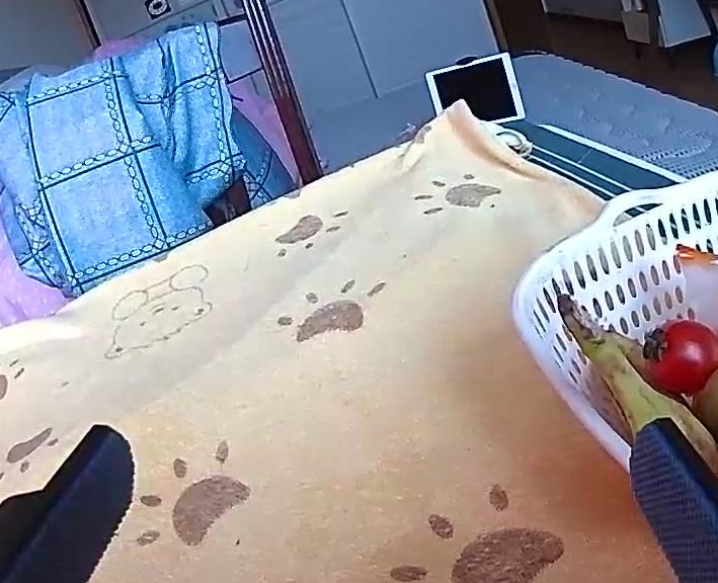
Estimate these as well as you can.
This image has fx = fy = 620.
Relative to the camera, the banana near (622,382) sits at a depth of 16.5 centimeters.
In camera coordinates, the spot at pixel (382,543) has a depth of 25.3 centimeters.
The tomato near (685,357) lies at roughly 20.8 centimeters from the camera.
